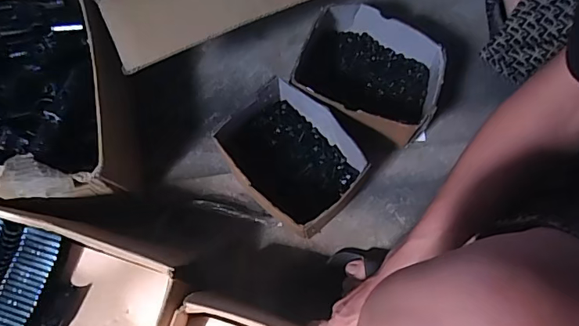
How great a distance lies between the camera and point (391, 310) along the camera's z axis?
0.233 meters

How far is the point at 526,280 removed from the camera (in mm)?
222

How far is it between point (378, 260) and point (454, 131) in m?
0.244

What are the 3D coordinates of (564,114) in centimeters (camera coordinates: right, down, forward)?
(23.3, -4.1, 39.0)

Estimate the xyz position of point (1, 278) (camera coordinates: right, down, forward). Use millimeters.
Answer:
(-358, 144, 573)

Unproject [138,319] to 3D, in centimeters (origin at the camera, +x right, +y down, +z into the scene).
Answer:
(-19.0, 19.5, 57.6)

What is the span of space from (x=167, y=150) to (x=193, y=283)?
8.14 inches

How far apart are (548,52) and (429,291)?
0.420m

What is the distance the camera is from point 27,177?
0.553 m

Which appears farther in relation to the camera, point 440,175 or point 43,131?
point 440,175

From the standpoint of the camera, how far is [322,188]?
2.257ft

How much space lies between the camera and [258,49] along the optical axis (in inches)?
31.00

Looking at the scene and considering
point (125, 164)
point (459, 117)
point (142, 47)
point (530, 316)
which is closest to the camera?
point (530, 316)

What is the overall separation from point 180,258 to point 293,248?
163 mm

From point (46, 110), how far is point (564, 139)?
2.032ft

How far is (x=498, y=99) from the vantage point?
750mm

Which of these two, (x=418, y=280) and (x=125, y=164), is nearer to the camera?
(x=418, y=280)

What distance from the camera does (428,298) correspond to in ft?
0.734

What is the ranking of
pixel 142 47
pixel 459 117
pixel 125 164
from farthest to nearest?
pixel 459 117
pixel 125 164
pixel 142 47

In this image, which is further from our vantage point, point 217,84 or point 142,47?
point 217,84

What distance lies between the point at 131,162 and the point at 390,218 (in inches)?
15.51

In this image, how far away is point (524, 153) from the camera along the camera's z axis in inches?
16.08

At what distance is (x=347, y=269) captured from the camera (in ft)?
2.150
